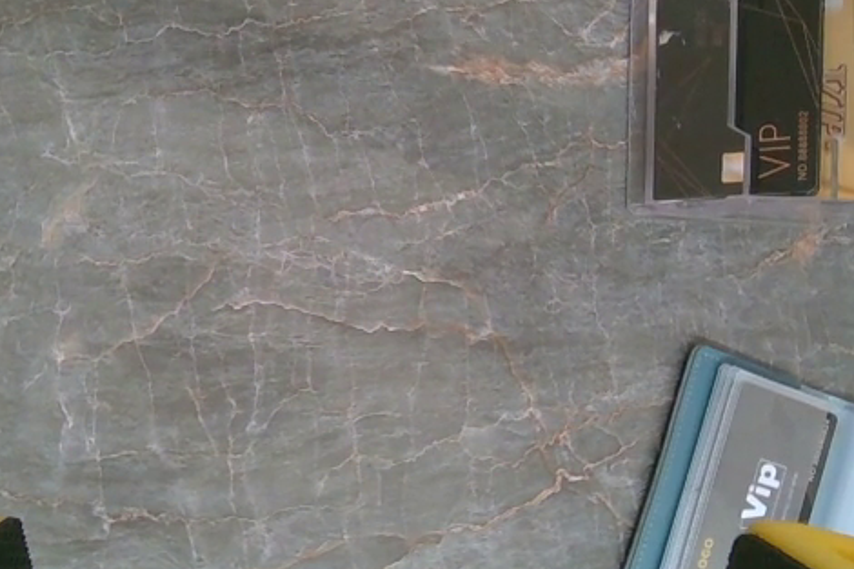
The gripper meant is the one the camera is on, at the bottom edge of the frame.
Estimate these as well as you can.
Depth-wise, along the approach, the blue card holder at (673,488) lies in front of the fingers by 15.7 centimetres.
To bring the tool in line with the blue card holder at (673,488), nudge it right.
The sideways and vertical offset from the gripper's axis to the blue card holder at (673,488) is 12.0 centimetres right and 12.6 centimetres down.
